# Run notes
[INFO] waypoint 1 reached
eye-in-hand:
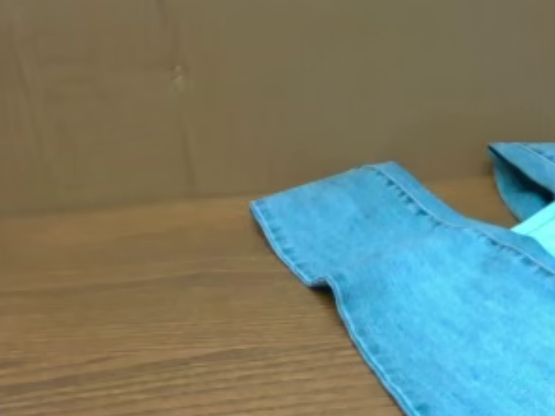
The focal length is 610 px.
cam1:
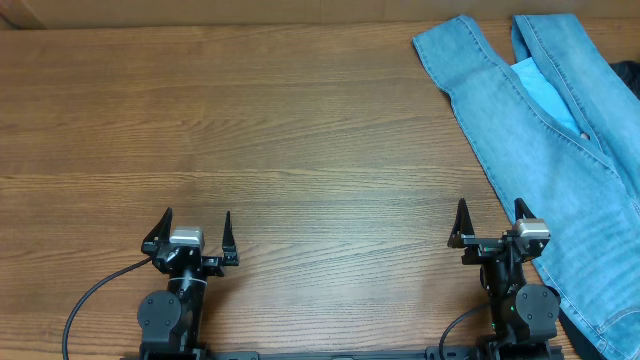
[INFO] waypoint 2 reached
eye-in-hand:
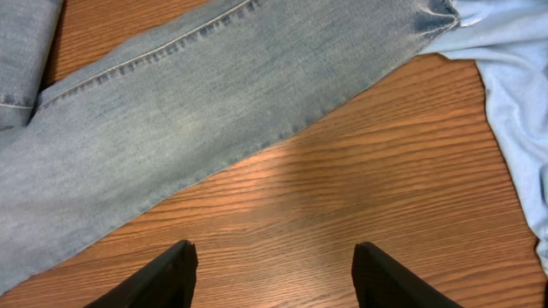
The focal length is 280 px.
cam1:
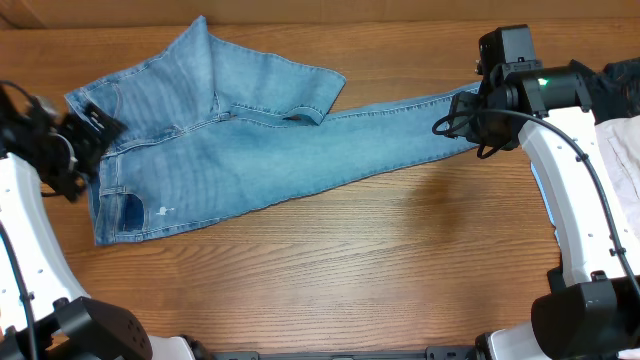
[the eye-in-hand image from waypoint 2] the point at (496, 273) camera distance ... 28.8 cm
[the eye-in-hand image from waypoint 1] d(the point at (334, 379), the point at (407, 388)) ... 4.5 cm
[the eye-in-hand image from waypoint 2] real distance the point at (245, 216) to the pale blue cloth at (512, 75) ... 29.3 cm
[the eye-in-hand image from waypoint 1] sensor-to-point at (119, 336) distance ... 43.8 cm
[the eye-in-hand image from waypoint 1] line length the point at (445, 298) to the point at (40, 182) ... 43.5 cm
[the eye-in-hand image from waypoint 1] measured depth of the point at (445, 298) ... 42.7 cm
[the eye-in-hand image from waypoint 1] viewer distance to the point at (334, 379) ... 37.5 cm
